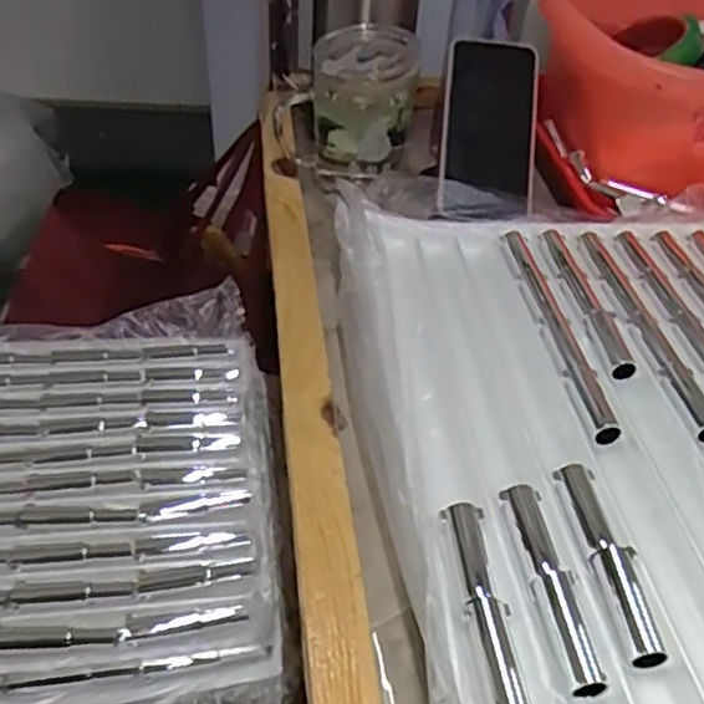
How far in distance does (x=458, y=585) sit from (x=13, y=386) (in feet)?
1.490

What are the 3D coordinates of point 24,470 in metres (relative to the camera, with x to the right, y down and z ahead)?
(-0.245, 0.089, 0.547)

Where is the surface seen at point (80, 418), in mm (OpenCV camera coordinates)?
(-220, 54, 592)

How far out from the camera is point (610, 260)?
521 millimetres

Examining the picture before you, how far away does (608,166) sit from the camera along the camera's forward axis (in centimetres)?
64.3

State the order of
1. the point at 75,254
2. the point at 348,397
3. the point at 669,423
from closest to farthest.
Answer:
the point at 669,423 < the point at 348,397 < the point at 75,254

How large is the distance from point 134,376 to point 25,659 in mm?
251

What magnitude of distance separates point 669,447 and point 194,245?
2.089ft

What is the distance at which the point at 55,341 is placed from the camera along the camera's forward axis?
65.8 cm

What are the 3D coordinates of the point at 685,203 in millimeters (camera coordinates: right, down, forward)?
(261, -116, 573)

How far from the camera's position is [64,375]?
63.3cm

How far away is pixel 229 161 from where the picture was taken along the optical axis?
2.745 ft

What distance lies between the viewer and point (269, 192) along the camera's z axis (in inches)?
22.63

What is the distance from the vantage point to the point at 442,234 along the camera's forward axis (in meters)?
0.534

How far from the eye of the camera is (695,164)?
59.8 cm

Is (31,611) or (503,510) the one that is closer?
(503,510)

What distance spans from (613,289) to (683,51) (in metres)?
0.262

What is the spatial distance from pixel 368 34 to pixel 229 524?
0.406 meters

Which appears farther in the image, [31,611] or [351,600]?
[31,611]

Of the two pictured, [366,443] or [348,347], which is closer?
[366,443]

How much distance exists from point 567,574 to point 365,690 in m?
0.102

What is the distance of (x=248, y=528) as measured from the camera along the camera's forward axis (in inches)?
20.83

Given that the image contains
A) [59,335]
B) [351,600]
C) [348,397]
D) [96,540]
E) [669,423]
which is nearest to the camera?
[351,600]
